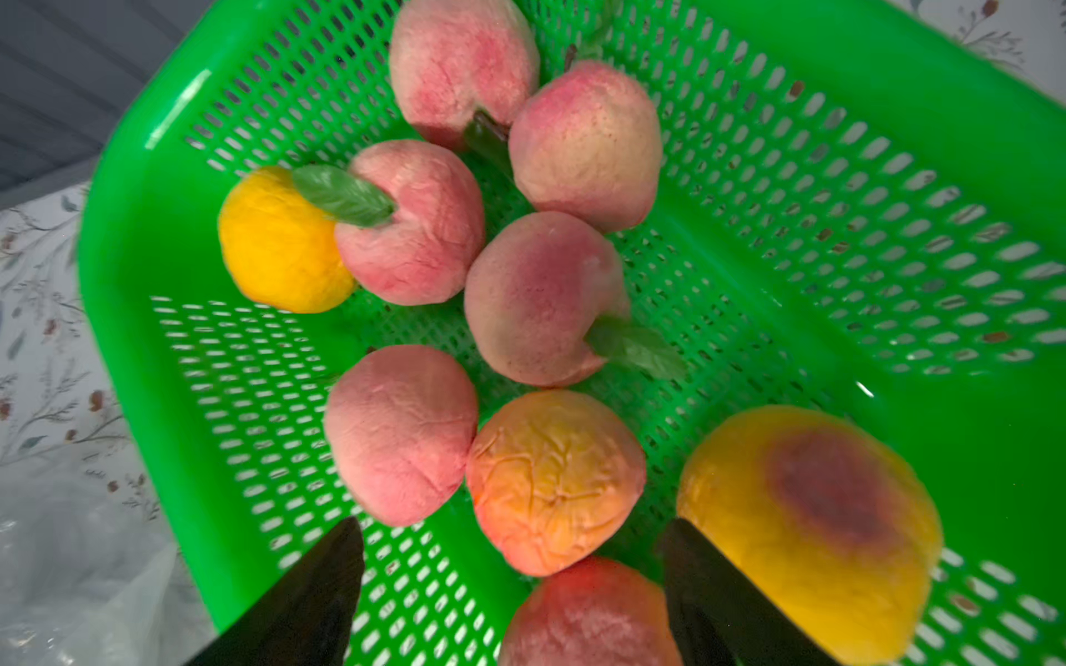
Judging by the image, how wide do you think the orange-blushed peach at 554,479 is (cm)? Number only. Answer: 6.1
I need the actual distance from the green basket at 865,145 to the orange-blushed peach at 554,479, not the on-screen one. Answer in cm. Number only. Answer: 14.1
